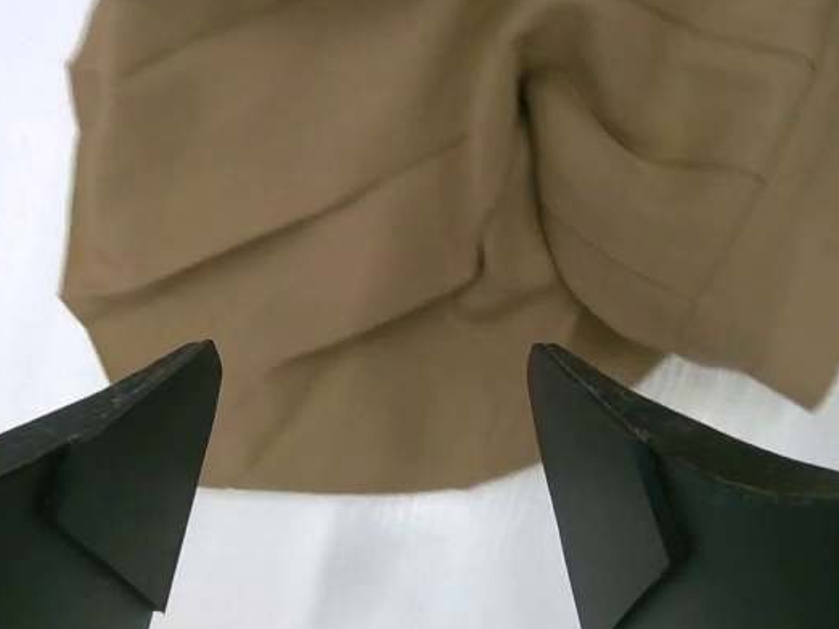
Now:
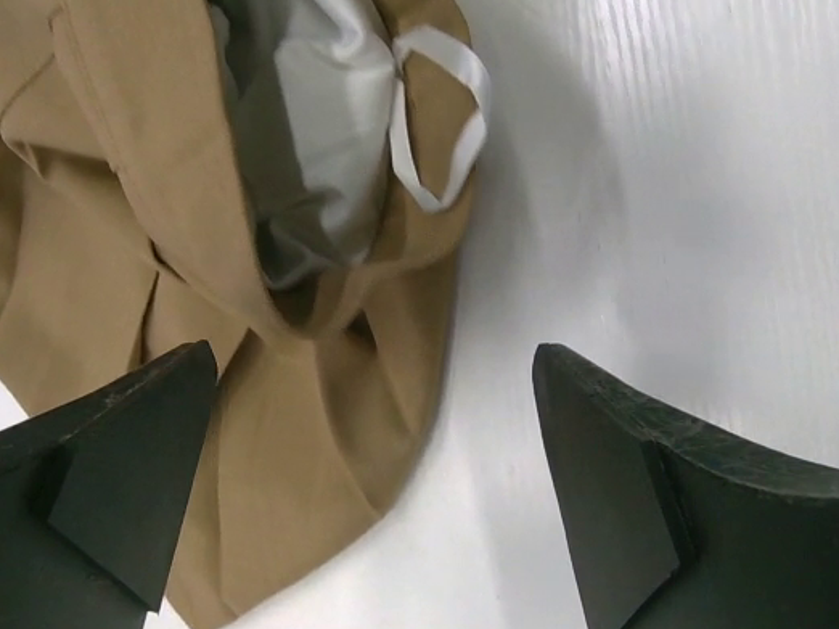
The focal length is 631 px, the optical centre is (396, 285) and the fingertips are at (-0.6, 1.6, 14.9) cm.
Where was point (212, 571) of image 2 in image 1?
[258, 450]
